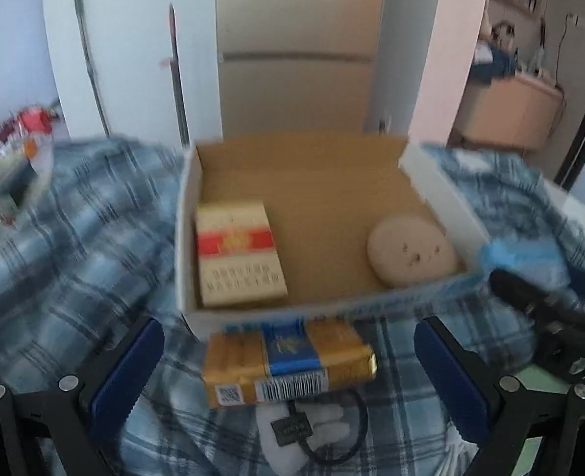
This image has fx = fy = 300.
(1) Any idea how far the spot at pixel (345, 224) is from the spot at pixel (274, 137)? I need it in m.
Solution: 0.110
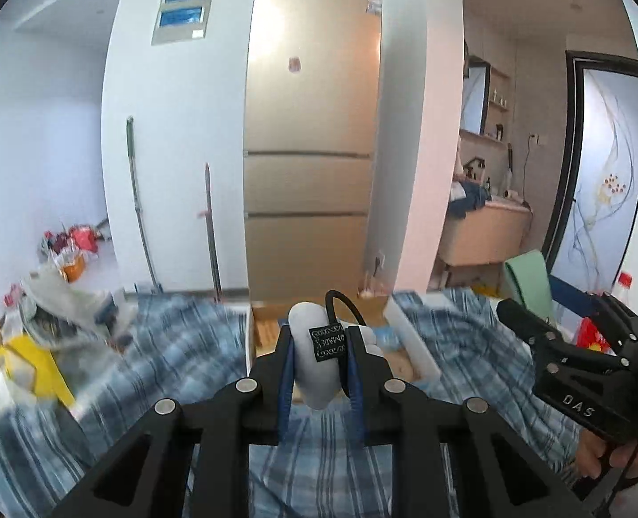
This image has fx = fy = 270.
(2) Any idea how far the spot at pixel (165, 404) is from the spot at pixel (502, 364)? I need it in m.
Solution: 0.444
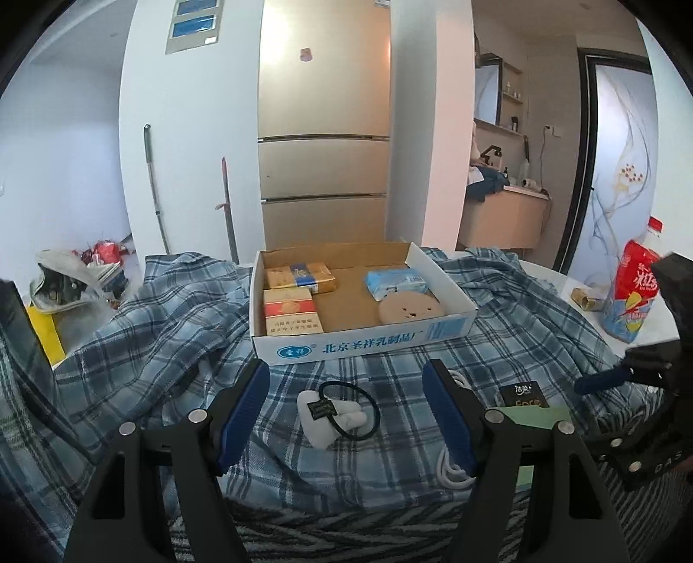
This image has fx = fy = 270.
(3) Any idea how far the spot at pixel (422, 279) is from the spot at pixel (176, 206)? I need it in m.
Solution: 1.516
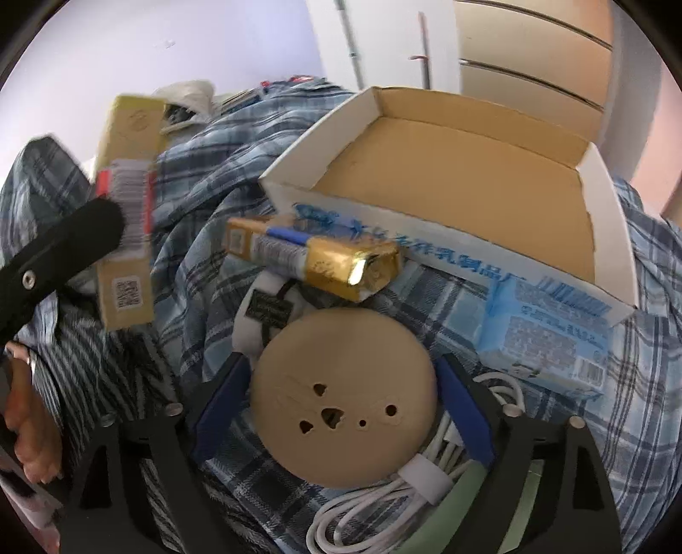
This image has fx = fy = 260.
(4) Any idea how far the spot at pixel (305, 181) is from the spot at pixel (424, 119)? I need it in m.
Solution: 0.150
